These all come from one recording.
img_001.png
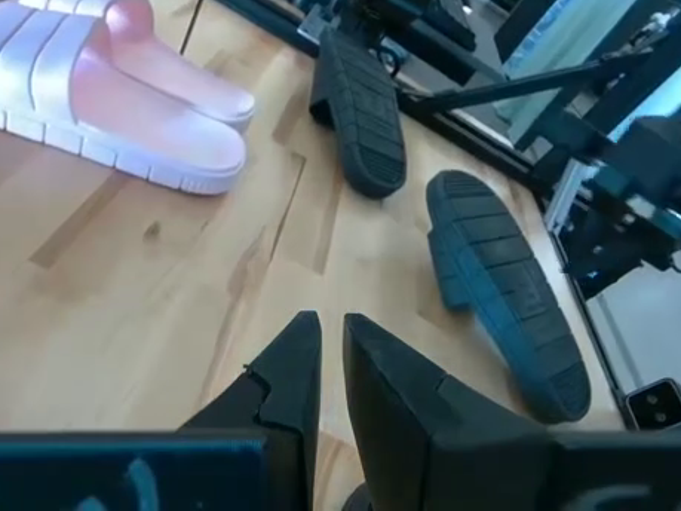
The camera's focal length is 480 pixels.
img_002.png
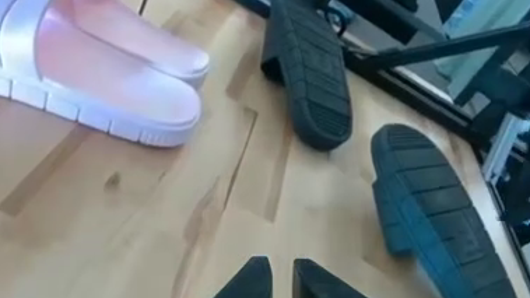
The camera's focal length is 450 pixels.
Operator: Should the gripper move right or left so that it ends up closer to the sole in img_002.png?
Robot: left
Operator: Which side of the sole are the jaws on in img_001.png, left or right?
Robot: right
